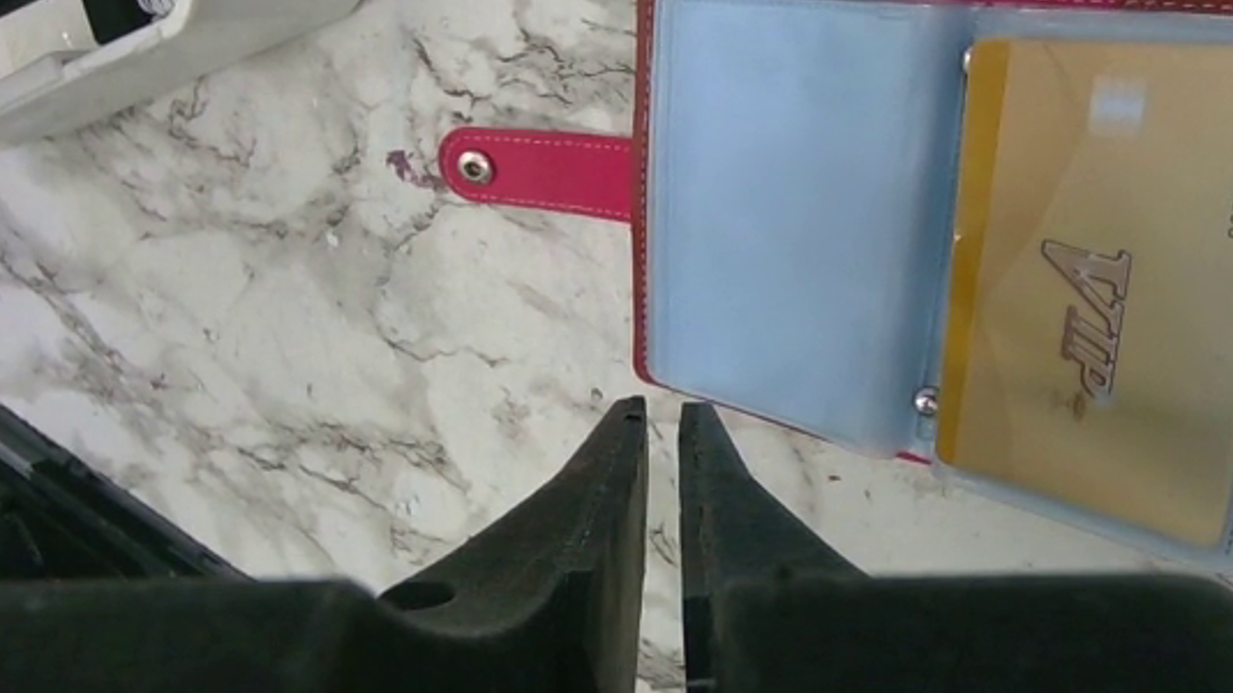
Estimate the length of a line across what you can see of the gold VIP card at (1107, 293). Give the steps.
True span ≈ 8.3 cm
Edge pixels: (1064, 500), (1159, 45)
Span in the image = √((1159 − 1064)² + (500 − 45)²) = 465 px
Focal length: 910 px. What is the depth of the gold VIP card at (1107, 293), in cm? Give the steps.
Depth = focal length × true span ÷ span in the image = 910 × 8.3 ÷ 465 = 16.2 cm
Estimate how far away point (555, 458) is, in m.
0.271
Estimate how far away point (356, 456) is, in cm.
32.5
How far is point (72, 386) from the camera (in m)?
0.435
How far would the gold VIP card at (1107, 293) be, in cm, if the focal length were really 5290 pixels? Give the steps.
Depth = focal length × true span ÷ span in the image = 5290 × 8.3 ÷ 465 = 94.4 cm
